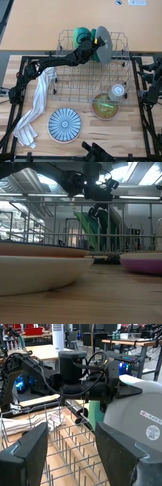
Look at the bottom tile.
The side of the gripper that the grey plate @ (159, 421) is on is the right.
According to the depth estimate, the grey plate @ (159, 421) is 0.39m from the camera.
